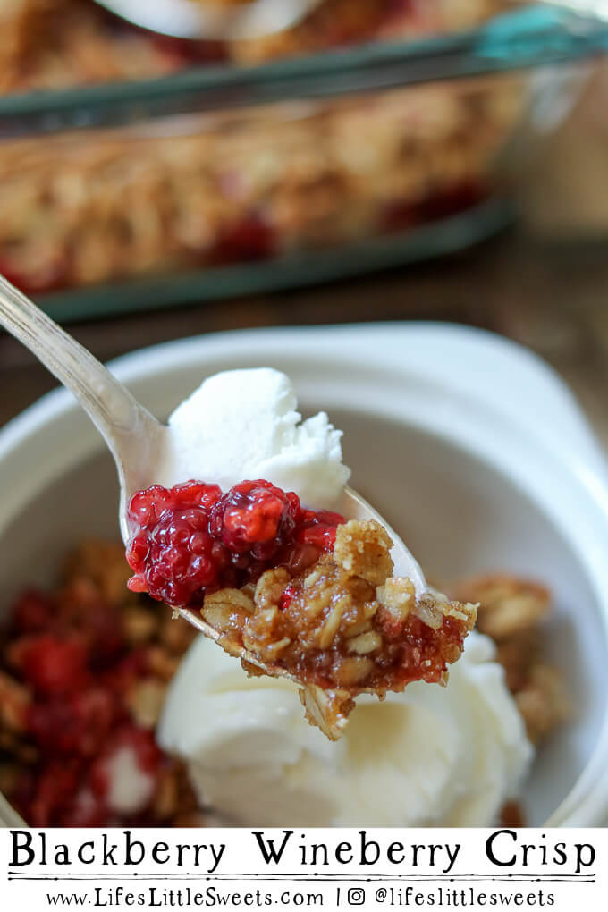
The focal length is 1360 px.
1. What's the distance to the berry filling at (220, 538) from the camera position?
202 millimetres.
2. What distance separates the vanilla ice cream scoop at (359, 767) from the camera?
Approximately 241 millimetres.
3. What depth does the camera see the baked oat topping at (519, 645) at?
About 273 millimetres.
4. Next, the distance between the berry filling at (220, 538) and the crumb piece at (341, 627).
Estimated: 23 millimetres.
